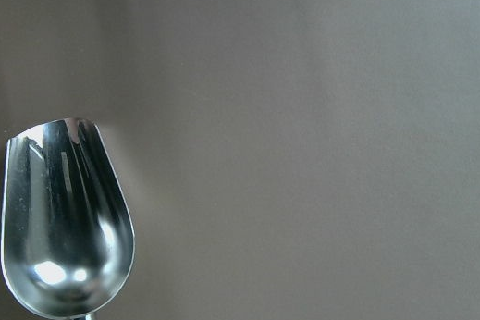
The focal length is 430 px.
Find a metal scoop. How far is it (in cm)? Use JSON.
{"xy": [65, 227], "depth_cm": 31.7}
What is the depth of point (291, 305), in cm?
33.8
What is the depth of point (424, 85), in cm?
32.9
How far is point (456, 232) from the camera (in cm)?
33.2
